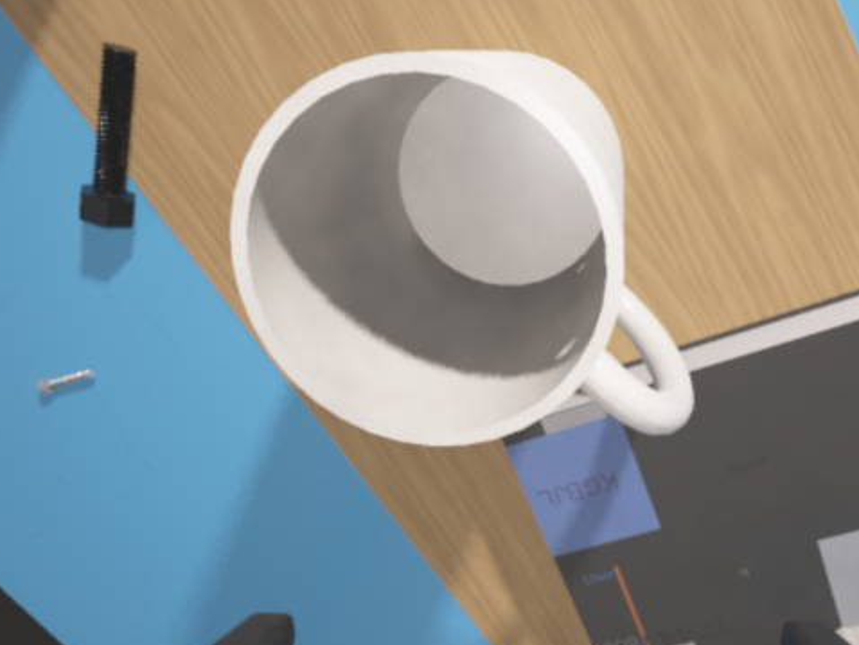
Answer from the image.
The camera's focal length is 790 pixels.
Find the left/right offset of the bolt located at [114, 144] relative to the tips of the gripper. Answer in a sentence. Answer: I need to move sideways to line up with the bolt located at [114, 144], and the move is 13.5 centimeters left.
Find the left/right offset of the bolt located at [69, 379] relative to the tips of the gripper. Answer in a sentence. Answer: I need to move sideways to line up with the bolt located at [69, 379], and the move is 17.5 centimeters left.
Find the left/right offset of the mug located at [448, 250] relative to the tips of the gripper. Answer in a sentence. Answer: I need to move sideways to line up with the mug located at [448, 250], and the move is 3.1 centimeters left.
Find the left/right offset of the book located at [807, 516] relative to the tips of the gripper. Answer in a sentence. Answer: I need to move sideways to line up with the book located at [807, 516], and the move is 8.7 centimeters right.
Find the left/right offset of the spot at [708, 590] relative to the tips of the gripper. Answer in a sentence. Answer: I need to move sideways to line up with the spot at [708, 590], and the move is 5.8 centimeters right.
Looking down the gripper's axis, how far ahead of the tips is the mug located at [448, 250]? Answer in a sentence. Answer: Along the tool axis, the mug located at [448, 250] sits beyond the tool tip by 17.6 centimeters.
